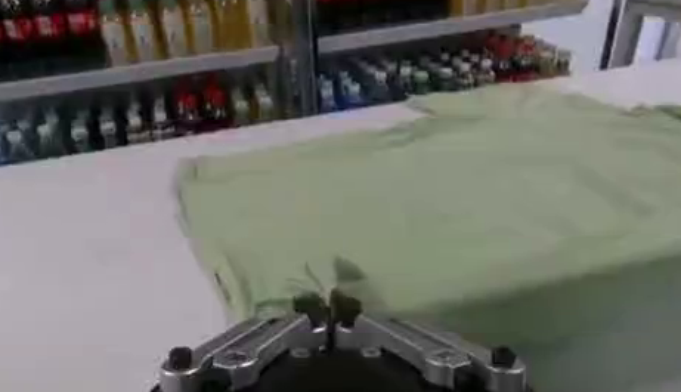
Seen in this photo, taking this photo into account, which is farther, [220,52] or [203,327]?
[220,52]

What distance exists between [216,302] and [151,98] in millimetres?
1207

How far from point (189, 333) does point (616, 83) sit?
0.689m

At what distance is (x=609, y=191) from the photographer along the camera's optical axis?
1.445 ft

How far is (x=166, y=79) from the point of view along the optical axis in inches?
55.46

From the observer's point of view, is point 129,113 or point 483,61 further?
point 483,61

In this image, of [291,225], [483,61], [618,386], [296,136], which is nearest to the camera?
[618,386]

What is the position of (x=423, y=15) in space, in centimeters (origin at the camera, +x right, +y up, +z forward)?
(23.7, 52.3, 142.6)

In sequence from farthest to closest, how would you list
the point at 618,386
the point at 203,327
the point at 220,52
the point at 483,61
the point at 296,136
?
1. the point at 483,61
2. the point at 220,52
3. the point at 296,136
4. the point at 203,327
5. the point at 618,386

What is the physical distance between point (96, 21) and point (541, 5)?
50.19 inches

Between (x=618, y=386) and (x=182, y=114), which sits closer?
(x=618, y=386)

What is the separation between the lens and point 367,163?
0.500 meters

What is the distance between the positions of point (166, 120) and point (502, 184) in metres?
1.044

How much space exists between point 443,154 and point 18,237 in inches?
16.55

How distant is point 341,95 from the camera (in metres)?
1.458

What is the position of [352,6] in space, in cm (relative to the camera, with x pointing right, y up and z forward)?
(3.0, 52.3, 134.4)

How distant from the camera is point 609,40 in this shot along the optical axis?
5.049 feet

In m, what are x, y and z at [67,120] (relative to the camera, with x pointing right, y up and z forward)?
(-0.772, 0.213, 1.304)

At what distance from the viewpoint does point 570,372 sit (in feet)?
0.974

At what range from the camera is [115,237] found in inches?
16.70

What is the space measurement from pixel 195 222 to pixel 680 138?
0.492m

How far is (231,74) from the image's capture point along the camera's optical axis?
1.462m

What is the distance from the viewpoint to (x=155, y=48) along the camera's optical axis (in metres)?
1.194
